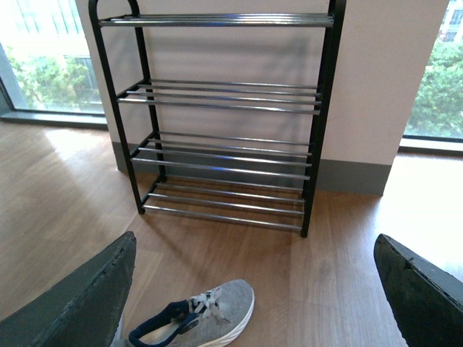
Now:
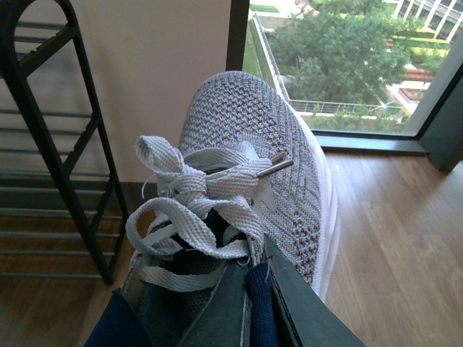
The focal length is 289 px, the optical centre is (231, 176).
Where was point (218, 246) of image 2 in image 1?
moved
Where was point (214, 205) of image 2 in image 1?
moved
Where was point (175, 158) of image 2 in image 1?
moved
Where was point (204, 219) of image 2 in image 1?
moved
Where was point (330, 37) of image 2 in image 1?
hidden
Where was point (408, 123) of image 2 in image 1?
out of view
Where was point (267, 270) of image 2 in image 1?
on the gripper
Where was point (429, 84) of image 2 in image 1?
out of view
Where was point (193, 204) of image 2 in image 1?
moved
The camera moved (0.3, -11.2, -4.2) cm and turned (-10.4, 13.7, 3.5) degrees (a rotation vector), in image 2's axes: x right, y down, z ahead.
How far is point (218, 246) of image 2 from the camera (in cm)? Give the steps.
Same point in image 1: it moved, so can't triangulate
Depth ≈ 8.9 cm
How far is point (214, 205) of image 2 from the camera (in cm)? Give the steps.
Same point in image 1: it moved, so can't triangulate
Depth ≈ 8.7 cm
